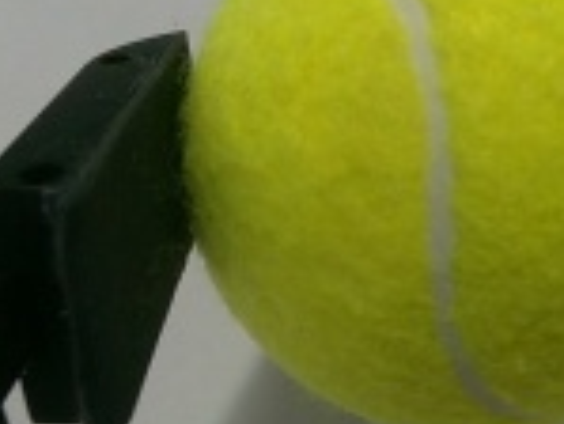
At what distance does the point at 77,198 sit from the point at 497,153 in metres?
0.038

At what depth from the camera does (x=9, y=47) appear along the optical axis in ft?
0.584

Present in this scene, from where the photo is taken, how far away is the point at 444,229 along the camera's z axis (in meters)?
0.076

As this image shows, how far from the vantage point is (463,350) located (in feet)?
0.264

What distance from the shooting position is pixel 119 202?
0.086m

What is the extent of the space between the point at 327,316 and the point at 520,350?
20mm

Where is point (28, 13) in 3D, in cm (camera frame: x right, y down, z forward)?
(-5.3, -4.2, 18.2)

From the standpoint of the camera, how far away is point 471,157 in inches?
2.90

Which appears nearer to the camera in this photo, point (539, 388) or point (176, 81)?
point (539, 388)

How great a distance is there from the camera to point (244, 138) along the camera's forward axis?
0.088 meters

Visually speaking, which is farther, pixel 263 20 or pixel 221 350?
pixel 221 350

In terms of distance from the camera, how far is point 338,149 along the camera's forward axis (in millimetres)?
79

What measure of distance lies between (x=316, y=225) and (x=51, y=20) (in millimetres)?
119

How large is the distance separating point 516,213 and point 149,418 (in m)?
0.090

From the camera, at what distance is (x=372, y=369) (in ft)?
0.284

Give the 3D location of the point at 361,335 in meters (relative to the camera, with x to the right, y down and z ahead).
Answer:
(0.008, 0.012, 0.084)

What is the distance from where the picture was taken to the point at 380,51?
76 mm

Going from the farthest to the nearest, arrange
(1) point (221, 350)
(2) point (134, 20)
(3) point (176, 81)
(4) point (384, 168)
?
(2) point (134, 20), (1) point (221, 350), (3) point (176, 81), (4) point (384, 168)

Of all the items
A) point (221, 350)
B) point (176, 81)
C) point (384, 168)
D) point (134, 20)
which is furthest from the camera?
point (134, 20)

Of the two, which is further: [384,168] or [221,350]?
[221,350]

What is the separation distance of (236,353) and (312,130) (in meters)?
0.077

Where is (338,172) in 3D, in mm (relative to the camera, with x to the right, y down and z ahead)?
(6, -4, 79)
